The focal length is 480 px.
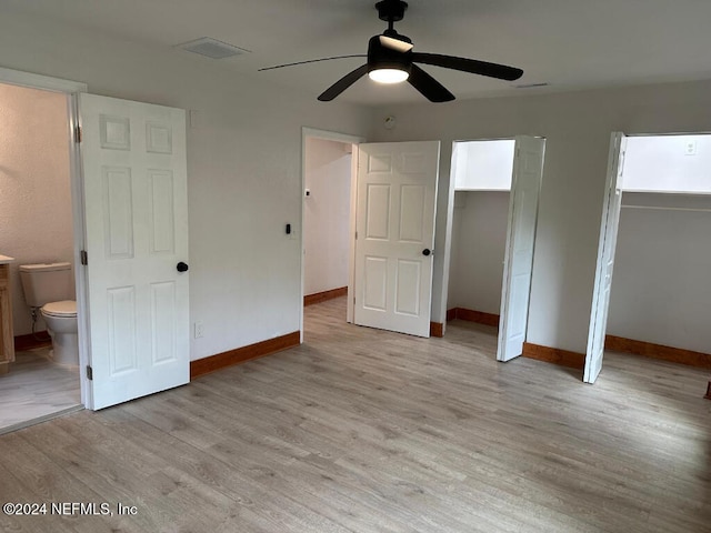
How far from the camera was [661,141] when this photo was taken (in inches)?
178

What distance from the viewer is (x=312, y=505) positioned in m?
2.36

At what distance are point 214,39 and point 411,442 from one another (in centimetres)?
282

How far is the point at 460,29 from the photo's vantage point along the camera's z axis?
274 centimetres

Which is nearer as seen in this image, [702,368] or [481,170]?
[702,368]

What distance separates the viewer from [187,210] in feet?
11.8

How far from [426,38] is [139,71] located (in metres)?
1.94

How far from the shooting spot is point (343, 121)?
509 cm

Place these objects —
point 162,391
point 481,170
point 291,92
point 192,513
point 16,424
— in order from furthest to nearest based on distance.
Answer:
point 481,170, point 291,92, point 162,391, point 16,424, point 192,513

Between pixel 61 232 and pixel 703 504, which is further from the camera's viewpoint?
pixel 61 232

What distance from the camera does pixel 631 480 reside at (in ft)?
8.77

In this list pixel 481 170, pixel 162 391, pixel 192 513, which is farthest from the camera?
pixel 481 170

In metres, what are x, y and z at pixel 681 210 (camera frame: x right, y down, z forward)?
(3.05, -0.53, 4.52)

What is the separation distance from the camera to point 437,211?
16.7 ft

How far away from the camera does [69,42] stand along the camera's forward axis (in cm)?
292

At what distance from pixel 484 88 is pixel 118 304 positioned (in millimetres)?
3410

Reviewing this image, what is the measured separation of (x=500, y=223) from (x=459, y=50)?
2.88m

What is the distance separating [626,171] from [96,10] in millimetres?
4549

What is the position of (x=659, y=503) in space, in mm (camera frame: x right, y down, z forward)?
(1554, 1213, 2467)

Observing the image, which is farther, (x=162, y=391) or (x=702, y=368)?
(x=702, y=368)

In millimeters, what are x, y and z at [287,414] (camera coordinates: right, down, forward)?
(-468, 1015, 3301)

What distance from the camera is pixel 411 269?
518cm

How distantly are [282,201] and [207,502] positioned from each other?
2761 millimetres
